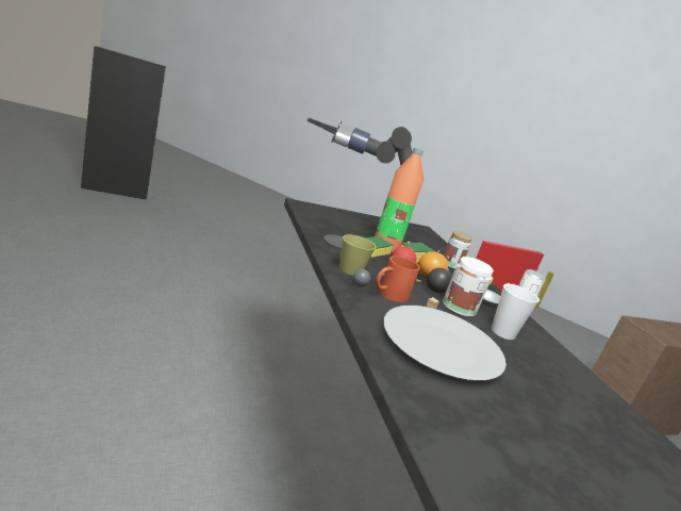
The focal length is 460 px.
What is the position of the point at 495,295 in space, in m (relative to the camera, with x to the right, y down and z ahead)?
(0.431, 0.111, 1.254)

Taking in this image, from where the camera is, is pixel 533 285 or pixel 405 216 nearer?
pixel 533 285

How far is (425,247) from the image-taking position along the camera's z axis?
141.1 cm

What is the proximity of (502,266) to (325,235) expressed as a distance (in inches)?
69.48

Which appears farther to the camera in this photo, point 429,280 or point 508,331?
point 429,280

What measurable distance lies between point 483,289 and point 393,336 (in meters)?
0.32

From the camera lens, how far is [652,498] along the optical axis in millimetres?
681

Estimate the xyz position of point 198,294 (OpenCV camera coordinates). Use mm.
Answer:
(-692, 192, 2371)

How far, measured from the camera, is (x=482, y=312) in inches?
46.14

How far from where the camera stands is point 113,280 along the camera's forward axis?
228.5cm

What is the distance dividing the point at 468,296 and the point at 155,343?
136.7 centimetres

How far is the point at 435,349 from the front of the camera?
921 millimetres

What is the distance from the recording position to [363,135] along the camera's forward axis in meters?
1.57

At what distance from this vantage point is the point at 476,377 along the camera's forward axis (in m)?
0.84

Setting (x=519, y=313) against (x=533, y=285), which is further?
(x=533, y=285)

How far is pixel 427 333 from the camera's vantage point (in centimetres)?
97.4

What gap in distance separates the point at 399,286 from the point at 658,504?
616 mm
